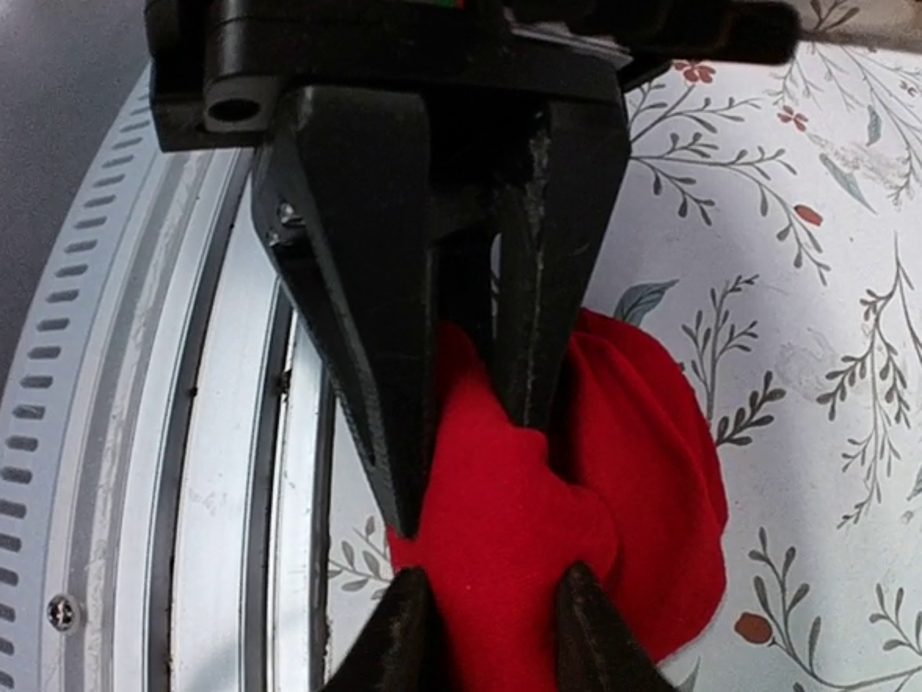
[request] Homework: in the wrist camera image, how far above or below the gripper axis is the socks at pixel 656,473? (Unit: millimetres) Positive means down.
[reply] -15
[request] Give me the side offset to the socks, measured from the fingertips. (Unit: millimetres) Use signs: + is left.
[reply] -33
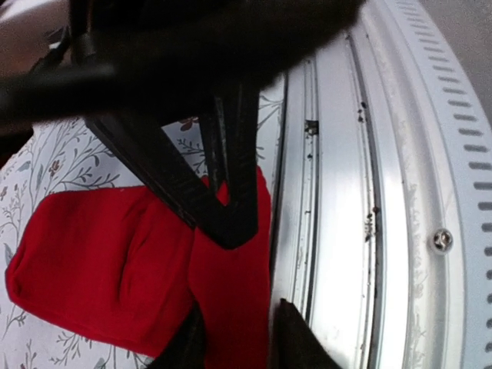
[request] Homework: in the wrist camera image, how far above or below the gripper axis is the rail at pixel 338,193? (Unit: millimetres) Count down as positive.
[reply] -32
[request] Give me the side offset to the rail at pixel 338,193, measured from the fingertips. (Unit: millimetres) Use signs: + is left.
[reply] -43
